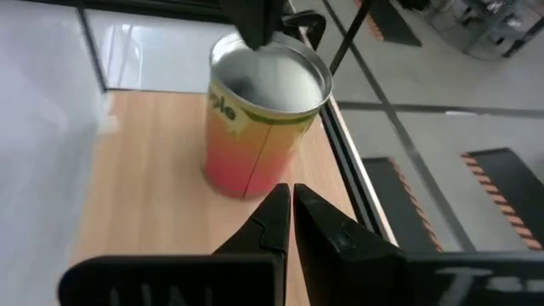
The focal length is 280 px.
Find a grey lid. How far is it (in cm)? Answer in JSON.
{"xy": [276, 76], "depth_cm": 15.0}
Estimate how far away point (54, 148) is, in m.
0.242
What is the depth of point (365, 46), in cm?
221.7
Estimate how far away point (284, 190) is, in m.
0.098
